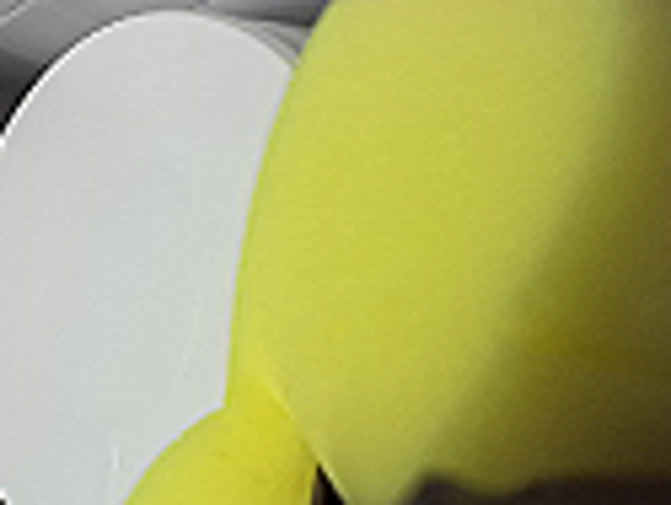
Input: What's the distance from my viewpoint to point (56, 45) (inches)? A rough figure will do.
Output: About 19 in.
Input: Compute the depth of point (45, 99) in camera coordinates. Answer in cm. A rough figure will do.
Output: About 38 cm.
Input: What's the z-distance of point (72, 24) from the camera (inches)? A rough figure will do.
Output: About 17 in.
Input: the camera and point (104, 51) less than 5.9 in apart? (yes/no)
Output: No.
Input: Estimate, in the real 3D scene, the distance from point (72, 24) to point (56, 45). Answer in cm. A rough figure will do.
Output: About 7 cm.
